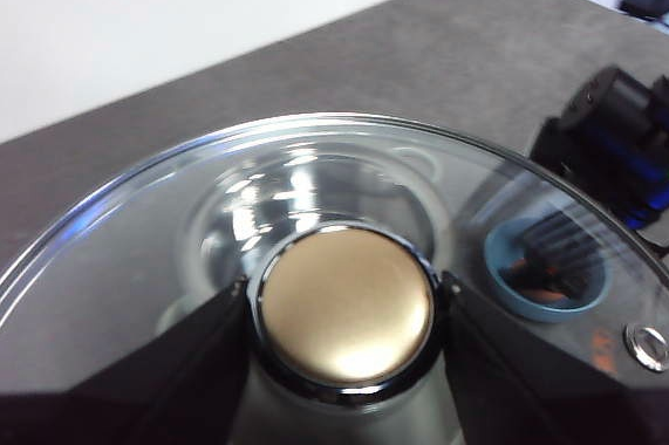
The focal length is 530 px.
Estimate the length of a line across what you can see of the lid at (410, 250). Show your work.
Real span ≈ 20.2 cm
Edge pixels: (22, 254), (642, 249)
Apparent span = √((642 − 22)² + (254 − 249)²) = 620 px
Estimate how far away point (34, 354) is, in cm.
16.0
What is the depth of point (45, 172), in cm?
74.1
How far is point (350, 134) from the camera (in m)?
0.207
